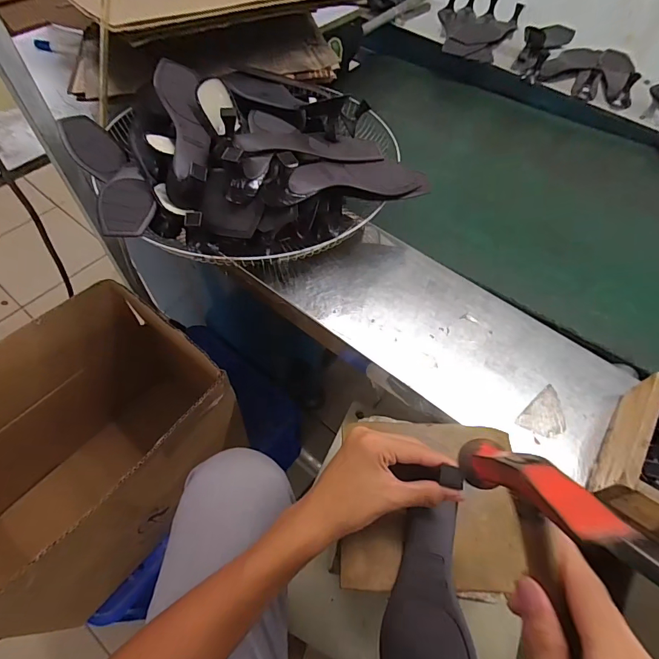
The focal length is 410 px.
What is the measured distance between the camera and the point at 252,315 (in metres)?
1.087

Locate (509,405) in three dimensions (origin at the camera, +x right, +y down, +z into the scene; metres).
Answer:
(0.215, 0.091, 0.489)

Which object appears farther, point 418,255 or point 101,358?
point 101,358

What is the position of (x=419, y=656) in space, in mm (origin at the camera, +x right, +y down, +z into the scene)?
(71, 257, 319)

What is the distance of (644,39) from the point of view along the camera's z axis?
1.411 meters

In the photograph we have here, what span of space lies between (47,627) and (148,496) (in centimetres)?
25.1

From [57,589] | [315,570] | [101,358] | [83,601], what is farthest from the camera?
[101,358]

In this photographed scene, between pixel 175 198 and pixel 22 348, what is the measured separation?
1.329 ft

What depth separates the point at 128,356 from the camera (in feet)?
2.766

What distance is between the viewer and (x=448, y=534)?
1.224 ft

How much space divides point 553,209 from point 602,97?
0.350m

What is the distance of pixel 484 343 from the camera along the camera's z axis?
1.732 ft

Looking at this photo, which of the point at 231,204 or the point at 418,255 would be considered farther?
the point at 418,255

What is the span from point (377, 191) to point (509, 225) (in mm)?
294

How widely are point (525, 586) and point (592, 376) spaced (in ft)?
1.197

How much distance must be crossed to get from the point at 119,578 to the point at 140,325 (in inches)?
18.99

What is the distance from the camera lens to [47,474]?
84.2cm

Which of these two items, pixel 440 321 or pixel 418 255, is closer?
pixel 440 321

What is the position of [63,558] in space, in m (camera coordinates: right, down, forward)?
(-0.351, 0.302, 0.528)

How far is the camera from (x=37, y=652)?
1.069 m

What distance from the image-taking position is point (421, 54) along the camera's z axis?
0.942 metres

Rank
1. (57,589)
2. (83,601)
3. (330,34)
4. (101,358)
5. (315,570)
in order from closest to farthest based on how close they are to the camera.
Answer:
(315,570) → (57,589) → (83,601) → (101,358) → (330,34)

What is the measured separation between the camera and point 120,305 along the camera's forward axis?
0.774 metres
